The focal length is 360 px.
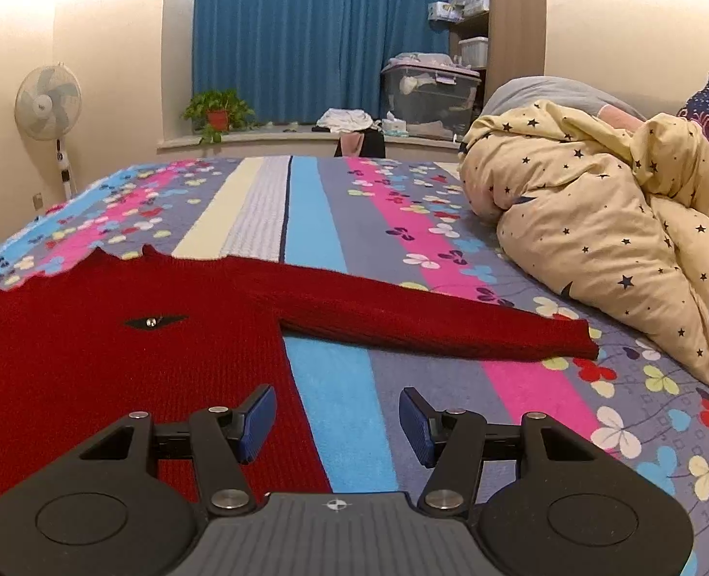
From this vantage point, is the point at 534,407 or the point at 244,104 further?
the point at 244,104

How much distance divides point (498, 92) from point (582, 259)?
0.628 metres

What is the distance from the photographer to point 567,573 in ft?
0.109

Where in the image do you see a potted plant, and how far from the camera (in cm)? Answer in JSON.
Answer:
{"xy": [218, 111], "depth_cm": 187.9}

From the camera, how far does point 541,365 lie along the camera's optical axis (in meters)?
0.390

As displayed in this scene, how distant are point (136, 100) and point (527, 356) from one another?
216.7 centimetres

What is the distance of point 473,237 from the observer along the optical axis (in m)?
0.768

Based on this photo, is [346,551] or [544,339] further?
[544,339]

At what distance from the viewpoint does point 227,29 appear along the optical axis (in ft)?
6.485

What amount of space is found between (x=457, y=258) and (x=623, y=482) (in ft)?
2.096

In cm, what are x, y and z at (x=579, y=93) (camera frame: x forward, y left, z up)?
(63.8, -52.5, 45.5)

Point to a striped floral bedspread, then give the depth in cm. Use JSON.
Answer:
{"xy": [390, 235], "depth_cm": 72.4}

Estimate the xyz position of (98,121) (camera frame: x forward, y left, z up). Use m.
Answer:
(1.542, 1.438, 0.980)

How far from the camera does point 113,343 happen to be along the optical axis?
33.2 cm

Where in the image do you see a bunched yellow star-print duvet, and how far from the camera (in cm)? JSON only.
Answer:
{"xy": [609, 226], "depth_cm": 47.2}

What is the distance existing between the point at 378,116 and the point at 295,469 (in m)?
2.543

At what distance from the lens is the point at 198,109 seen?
1828mm

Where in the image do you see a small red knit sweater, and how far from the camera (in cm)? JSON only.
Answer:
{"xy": [99, 352], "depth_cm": 31.7}

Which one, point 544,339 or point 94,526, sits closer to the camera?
point 94,526

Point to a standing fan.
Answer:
[50, 109]

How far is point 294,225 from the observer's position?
0.729 metres

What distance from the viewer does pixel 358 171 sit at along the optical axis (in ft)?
4.156
